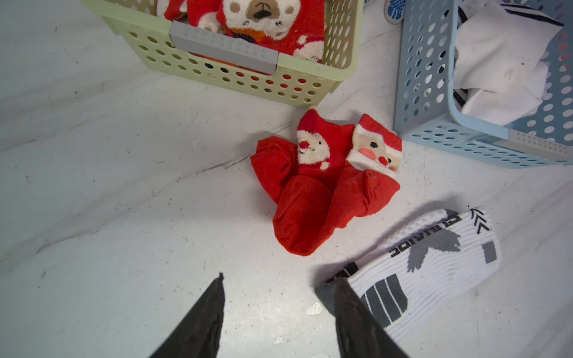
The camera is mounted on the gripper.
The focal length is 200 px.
Seen through the front of a slide of this image, which side holds the white sock near (428, 270), right or left? Format: JSON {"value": "right"}
For 'the gripper does not have the small red Santa sock near (367, 187) on its ___ side' to be accurate in the camera view, which word goes in the blank, left or right? Format: JSON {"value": "left"}
Should the operator aim the camera further left or right to frame the white sock near (428, 270) in the middle? Format: JSON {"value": "right"}
